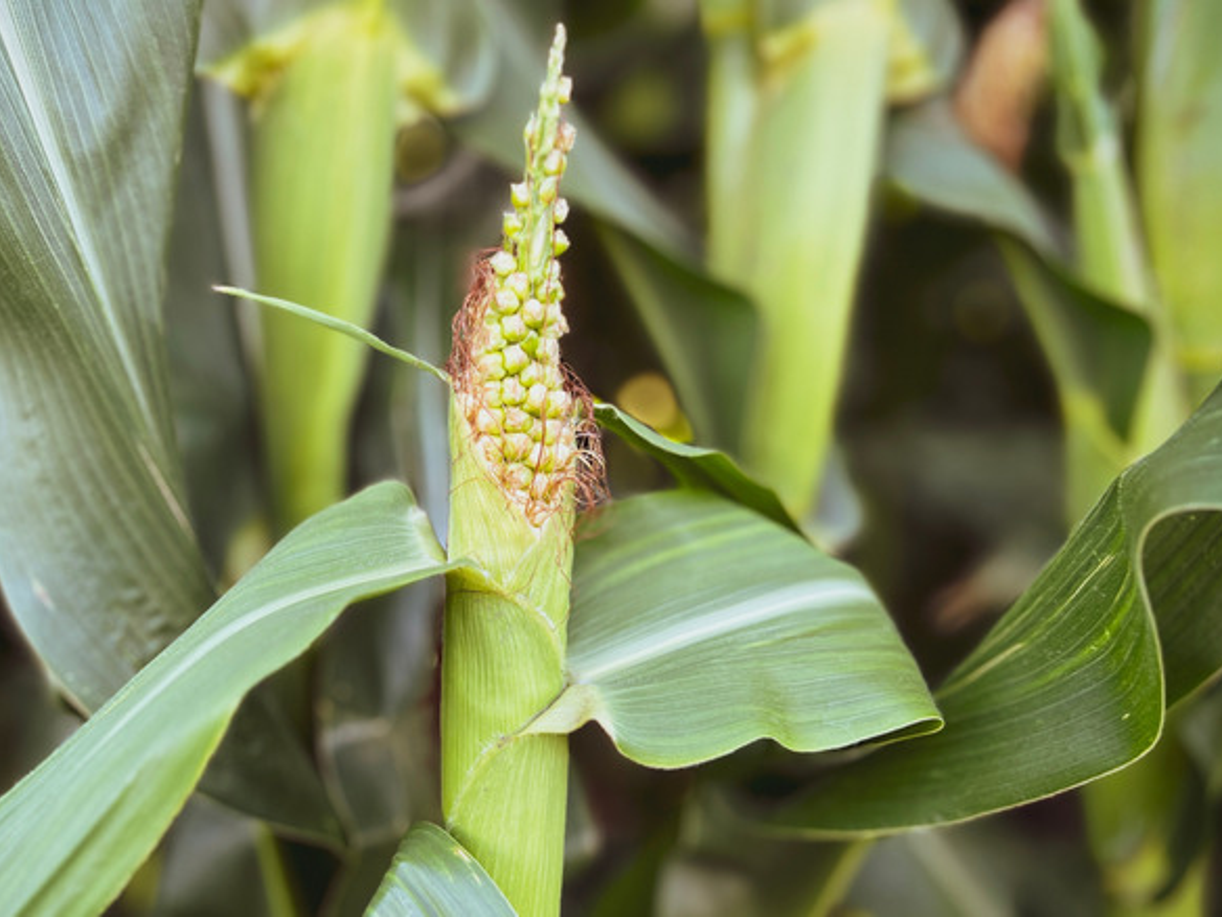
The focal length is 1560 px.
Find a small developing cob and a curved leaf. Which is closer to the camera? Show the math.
Small developing cob: pixel (524, 329), depth ≈ 35.7 cm
Curved leaf: pixel (727, 637), depth ≈ 40.8 cm
Comparison: 35.7 < 40.8
Closer: small developing cob
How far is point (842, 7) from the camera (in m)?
0.55
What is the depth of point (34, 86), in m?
0.41
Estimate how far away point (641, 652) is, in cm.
40.4
